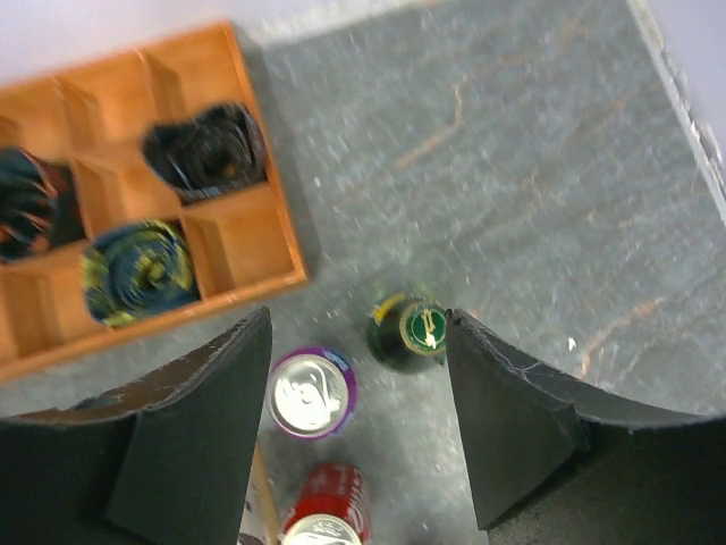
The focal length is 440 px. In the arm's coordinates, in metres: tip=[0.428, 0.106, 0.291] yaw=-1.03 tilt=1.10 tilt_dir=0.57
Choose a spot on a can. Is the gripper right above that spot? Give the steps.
Can: pixel (311, 386)
Going straight down, the gripper lands at: (372, 354)
Gap right in the image ~ -0.039 m
Gap up in the image ~ -0.026 m
Image right, in the arm's axes = (cos(yaw), sin(yaw)) = (cos(-1.03), sin(-1.03)) = (0.515, -0.857)
Image up, in the arm's axes = (-sin(yaw), cos(yaw)) = (0.857, 0.515)
Move = gap right * image right + gap up * image up = -0.039 * (0.515, -0.857) + (-0.026) * (0.857, 0.515) = (-0.042, 0.020) m
Goal = tip + move = (0.428, 0.106) + (-0.042, 0.020) = (0.386, 0.126) m
Length of the move = sqrt((-0.042)**2 + 0.020**2) = 0.047 m
Lined up (within 0.02 m)? 0.047 >= 0.02, so no
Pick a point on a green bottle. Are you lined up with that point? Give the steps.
Green bottle: pixel (406, 326)
Going straight down, the gripper lands at: (372, 354)
Gap right in the image ~ 0.022 m
Gap up in the image ~ 0.008 m
Image right, in the arm's axes = (cos(yaw), sin(yaw)) = (cos(-1.03), sin(-1.03)) = (0.515, -0.857)
Image up, in the arm's axes = (-sin(yaw), cos(yaw)) = (0.857, 0.515)
Move = gap right * image right + gap up * image up = 0.022 * (0.515, -0.857) + 0.008 * (0.857, 0.515) = (0.018, -0.015) m
Goal = tip + move = (0.428, 0.106) + (0.018, -0.015) = (0.446, 0.091) m
Length of the move = sqrt(0.018**2 + (-0.015)**2) = 0.023 m
Lined up (within 0.02 m)? 0.023 >= 0.02, so no
